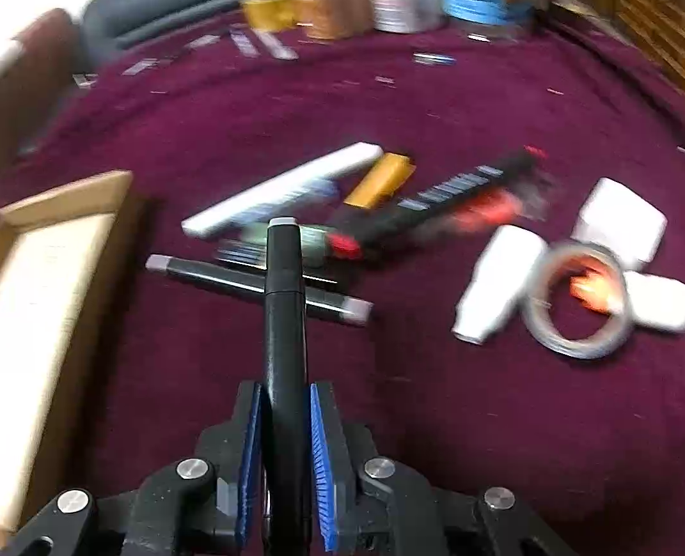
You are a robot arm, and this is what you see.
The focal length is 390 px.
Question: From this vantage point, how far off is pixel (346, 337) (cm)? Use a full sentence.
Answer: Along the camera's viewing axis, pixel (346, 337) is 20.1 centimeters out.

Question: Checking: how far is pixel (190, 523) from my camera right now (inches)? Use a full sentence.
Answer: Looking through the camera, pixel (190, 523) is about 2.3 inches away.

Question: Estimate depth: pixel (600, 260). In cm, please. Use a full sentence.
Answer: The depth of pixel (600, 260) is 16.1 centimeters.

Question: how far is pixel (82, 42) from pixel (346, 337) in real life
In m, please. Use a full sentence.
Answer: Going straight from pixel (346, 337) to pixel (82, 42) covers 1.722 meters.

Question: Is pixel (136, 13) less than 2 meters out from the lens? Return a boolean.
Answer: True

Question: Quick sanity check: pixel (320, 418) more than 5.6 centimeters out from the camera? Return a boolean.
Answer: True

